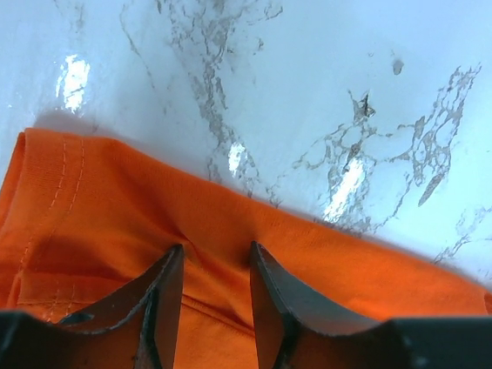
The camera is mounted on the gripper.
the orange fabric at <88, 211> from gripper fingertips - 5.5 centimeters
